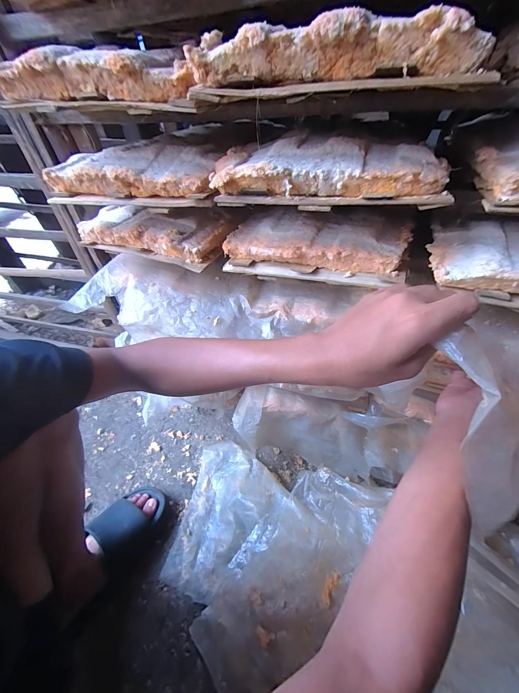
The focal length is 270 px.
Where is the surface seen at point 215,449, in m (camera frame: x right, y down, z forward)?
(-0.107, 0.250, 0.663)

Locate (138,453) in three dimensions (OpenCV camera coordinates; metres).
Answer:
(-0.315, 0.280, 0.709)

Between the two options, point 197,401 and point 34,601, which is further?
point 197,401

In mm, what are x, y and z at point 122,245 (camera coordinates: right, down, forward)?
(-209, -155, 415)

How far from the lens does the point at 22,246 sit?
1.383 metres

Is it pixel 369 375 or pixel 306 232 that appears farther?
pixel 306 232

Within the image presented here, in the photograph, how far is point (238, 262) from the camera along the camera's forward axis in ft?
1.228

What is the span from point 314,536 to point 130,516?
0.371 metres

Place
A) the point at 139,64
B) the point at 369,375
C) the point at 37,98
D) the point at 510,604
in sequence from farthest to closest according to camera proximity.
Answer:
the point at 510,604 > the point at 37,98 > the point at 139,64 > the point at 369,375

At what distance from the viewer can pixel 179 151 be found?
35.1 centimetres

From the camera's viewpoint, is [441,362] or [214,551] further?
[214,551]

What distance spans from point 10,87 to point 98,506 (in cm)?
74.3

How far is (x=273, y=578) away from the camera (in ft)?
1.538

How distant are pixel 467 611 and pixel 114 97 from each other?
0.792m

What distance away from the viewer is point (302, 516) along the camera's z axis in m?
0.514

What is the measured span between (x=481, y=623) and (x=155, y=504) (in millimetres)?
576

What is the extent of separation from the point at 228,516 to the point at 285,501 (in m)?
0.127

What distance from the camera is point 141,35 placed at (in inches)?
12.92

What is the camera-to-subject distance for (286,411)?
21.91 inches

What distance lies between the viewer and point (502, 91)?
238 mm

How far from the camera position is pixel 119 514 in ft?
1.831

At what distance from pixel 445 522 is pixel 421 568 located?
42 millimetres

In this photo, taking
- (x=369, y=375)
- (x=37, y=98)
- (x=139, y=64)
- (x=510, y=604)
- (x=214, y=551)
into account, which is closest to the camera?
(x=369, y=375)
